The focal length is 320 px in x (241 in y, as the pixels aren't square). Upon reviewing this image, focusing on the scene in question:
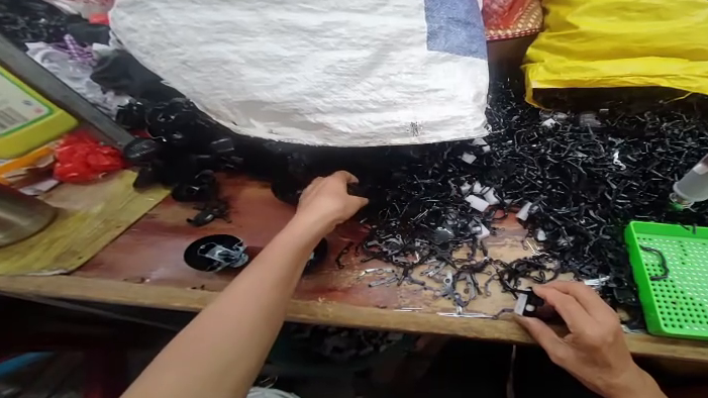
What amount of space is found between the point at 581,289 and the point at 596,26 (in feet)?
1.548

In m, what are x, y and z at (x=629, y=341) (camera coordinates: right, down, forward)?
(0.246, 0.179, 0.250)

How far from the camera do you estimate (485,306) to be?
12.55 inches

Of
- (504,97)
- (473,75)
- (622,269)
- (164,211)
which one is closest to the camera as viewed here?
(622,269)

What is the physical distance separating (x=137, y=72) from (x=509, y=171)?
54.2cm

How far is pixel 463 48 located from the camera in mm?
355

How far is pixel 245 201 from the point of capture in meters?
0.516

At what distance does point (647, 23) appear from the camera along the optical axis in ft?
0.979

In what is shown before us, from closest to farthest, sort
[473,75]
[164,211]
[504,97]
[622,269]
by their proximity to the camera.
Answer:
1. [622,269]
2. [473,75]
3. [504,97]
4. [164,211]

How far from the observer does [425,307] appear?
1.112 feet

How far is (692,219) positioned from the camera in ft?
0.907

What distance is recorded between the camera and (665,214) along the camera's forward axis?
0.288 meters

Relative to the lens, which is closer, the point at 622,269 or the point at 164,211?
the point at 622,269

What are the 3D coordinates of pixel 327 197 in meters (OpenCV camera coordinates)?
(-0.022, -0.003, 0.355)

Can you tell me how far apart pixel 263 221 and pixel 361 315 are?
214 mm

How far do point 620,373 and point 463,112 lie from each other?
0.352 metres

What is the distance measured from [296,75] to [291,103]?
39 millimetres

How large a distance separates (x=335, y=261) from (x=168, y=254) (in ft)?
0.635

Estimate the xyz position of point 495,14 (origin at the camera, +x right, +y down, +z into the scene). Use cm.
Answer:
(20.1, -37.1, 41.0)

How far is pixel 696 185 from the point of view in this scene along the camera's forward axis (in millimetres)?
222

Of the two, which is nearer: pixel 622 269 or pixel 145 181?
pixel 622 269

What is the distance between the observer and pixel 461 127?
348mm

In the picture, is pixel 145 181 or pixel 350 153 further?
pixel 145 181
